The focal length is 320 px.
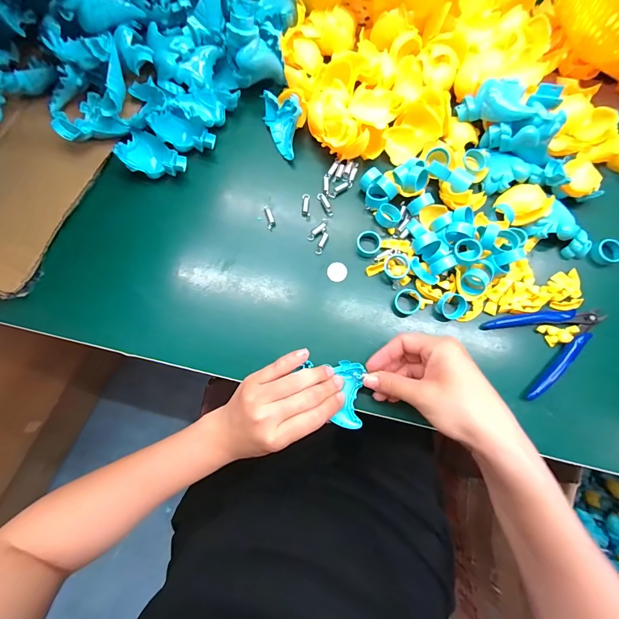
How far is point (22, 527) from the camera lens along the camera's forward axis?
27.9cm

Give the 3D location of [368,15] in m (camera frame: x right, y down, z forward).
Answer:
(0.070, -0.348, 0.372)

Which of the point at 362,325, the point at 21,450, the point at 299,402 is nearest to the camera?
the point at 299,402

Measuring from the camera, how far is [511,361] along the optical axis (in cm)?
31.0

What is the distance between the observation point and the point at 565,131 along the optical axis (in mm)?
347

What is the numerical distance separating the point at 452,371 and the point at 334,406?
106 mm

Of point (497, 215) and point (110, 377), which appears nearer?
point (497, 215)

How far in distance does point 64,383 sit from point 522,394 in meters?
0.943

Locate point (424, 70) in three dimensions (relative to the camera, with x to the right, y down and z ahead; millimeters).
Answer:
(128, -264, 347)

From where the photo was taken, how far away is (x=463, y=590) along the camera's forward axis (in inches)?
23.40

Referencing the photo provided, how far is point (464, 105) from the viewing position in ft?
1.114

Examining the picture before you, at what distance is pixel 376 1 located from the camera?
0.356m

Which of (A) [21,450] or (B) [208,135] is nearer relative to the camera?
(B) [208,135]

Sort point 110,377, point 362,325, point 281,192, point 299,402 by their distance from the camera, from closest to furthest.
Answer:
1. point 299,402
2. point 362,325
3. point 281,192
4. point 110,377

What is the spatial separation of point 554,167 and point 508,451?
0.289 metres

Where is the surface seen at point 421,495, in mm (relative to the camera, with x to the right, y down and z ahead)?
(139, 229, 384)

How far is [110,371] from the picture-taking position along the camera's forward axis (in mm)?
931

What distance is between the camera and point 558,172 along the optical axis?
31.6 cm

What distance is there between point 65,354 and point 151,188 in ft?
2.011

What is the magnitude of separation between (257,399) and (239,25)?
36.4 centimetres

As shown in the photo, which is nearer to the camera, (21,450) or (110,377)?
(21,450)

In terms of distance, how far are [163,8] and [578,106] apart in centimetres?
46.9

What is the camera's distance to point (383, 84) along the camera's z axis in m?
0.343
